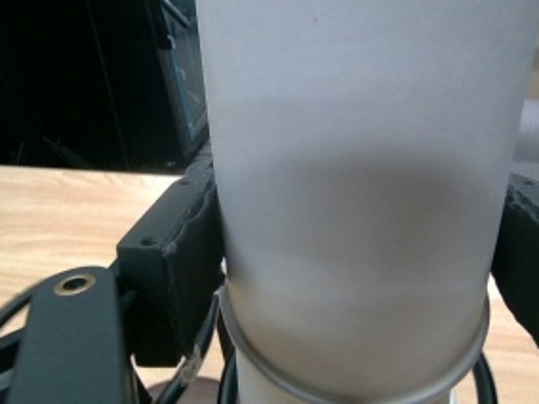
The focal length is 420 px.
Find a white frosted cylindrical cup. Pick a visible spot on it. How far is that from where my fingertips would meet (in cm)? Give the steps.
Where the fingertips would meet: pixel (351, 199), depth: about 11.2 cm
White frosted cylindrical cup: pixel (368, 42), depth: about 5.2 cm
Ahead = object depth - fingertip depth = 5.2 - 11.2 = -6.0 cm
Right of the fingertips: about -0.3 cm
Down from the fingertips: about -2.3 cm
Distance = sqrt(ahead^2 + right^2 + down^2) = sqrt((-6.0)^2 + (-0.3)^2 + (-2.3)^2) = 6.4 cm
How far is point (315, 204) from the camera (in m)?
0.063
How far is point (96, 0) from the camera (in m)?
1.175
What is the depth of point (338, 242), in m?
0.065
